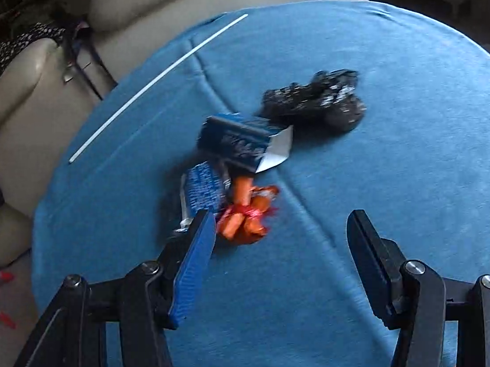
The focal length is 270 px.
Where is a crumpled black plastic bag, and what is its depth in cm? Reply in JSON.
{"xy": [318, 101], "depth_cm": 28.5}
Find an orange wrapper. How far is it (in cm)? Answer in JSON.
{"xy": [247, 216], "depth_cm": 24.9}
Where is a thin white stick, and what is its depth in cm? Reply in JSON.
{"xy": [151, 83], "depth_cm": 54.8}
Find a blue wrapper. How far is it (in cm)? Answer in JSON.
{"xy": [202, 185], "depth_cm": 28.5}
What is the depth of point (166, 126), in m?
0.418
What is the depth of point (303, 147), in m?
0.317
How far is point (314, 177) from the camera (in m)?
0.285
